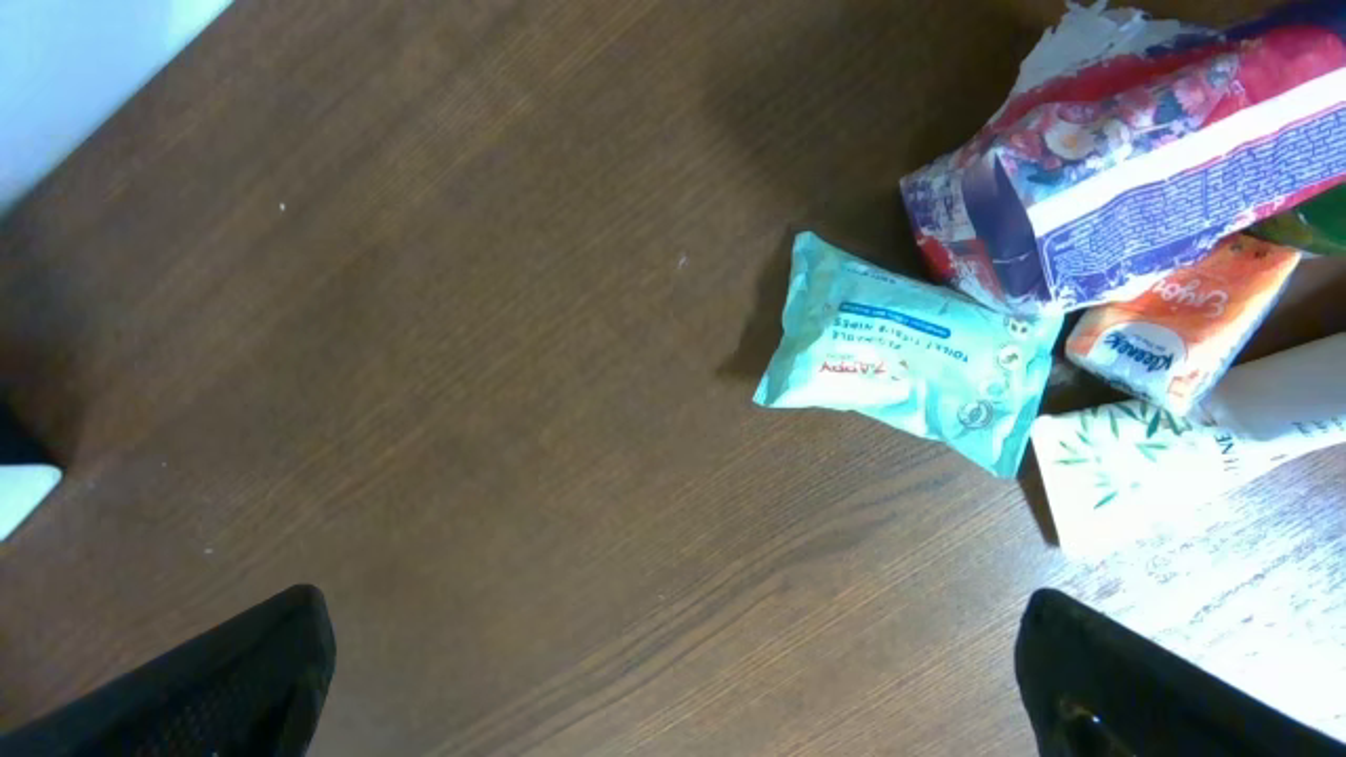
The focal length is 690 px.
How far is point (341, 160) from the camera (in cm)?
36.3
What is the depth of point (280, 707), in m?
0.084
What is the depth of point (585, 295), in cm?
35.2
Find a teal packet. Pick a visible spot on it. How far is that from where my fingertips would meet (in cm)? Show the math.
Where the fingertips would meet: pixel (665, 626), depth ≈ 9.5 cm
Teal packet: pixel (899, 354), depth ≈ 30.4 cm
Ahead = object depth - fingertip depth = 30.4 - 9.5 = 20.9 cm
Right of the fingertips ≈ 10.4 cm
Down from the fingertips ≈ -4.4 cm
Total distance = sqrt(ahead^2 + right^2 + down^2) = sqrt(20.9^2 + 10.4^2 + (-4.4)^2) = 23.8 cm
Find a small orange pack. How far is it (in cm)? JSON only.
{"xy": [1157, 343], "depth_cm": 28.1}
